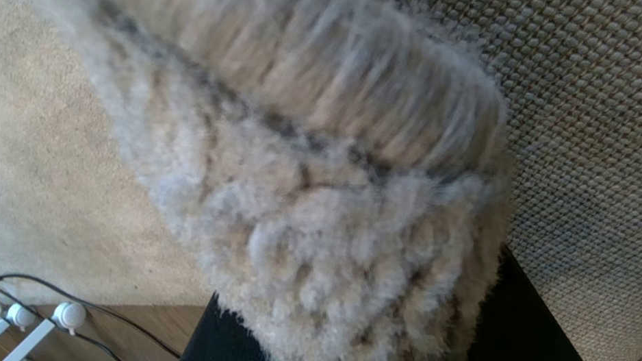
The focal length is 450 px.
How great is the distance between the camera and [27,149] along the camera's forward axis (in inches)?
20.17

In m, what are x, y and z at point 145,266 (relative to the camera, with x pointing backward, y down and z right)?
(-0.585, 0.114, -0.231)

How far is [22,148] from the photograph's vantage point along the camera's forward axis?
516 mm

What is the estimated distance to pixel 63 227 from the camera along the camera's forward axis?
2.008ft

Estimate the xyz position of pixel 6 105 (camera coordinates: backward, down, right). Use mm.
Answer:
(-469, -80, -336)

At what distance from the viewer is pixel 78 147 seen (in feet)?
1.54

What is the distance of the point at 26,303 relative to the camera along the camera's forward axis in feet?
3.00

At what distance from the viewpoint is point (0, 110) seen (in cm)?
48.0

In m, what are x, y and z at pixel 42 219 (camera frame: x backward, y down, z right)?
(-0.624, 0.055, -0.393)

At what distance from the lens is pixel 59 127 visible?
45.7 cm

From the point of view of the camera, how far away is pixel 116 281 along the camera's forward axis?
65.5 cm

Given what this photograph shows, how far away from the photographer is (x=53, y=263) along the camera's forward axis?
71.7 cm
